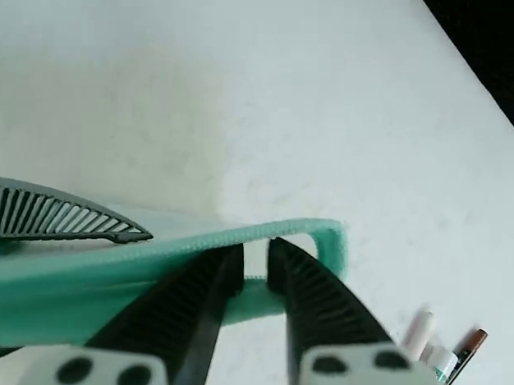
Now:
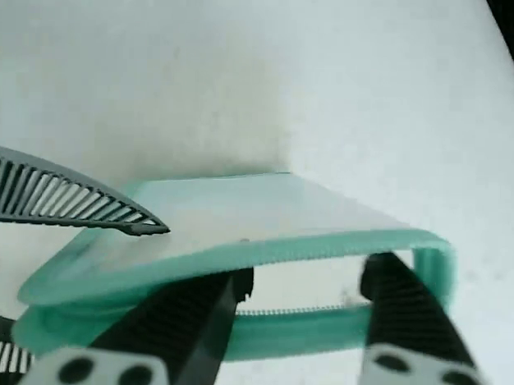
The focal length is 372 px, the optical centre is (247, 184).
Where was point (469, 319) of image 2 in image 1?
[472, 254]
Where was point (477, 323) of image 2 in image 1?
[482, 257]
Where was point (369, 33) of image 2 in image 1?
out of view
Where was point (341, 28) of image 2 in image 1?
out of view
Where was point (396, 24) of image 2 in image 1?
out of view
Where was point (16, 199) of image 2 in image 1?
moved
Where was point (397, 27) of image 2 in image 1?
out of view
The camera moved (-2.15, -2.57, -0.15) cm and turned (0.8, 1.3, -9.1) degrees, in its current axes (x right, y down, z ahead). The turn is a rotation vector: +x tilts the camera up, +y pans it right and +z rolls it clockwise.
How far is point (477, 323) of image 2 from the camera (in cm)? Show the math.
Same point in image 1: (482, 257)
Lens distortion: small
With the camera's turn undone = (482, 257) rotated by (-0.8, -1.3, 9.1) degrees = (457, 297)
Disparity in y = 297 - 323 = -26 px
Pixels from centre = 297 - 184 = 113 px
Depth = (focal length × move down - pixels from centre × move ahead) / disparity = (372 × (-2.57) - 113 × (-0.15)) / (-26) = (-956.04 - (-16.95)) / (-26) = -939.09 / (-26) = 36.1 cm
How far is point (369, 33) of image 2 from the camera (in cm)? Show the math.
Same point in image 1: out of view, so can't triangulate
Depth by eye ≈ 33.3 cm
